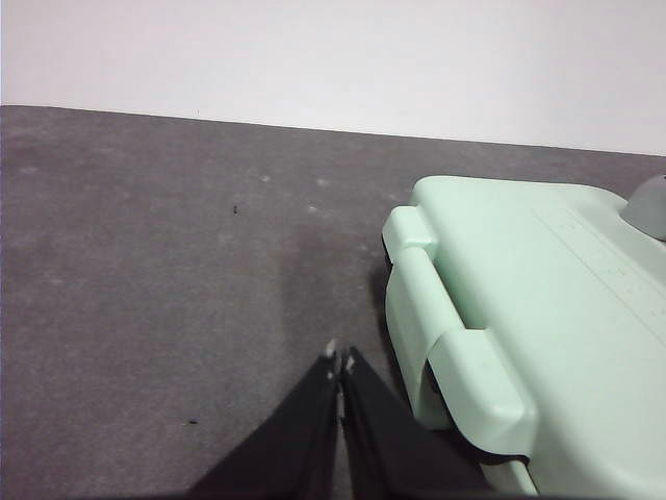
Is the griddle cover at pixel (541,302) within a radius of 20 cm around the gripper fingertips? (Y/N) Y
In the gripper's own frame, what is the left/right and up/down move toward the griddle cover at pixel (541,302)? right by 9.3 cm, down by 3.0 cm
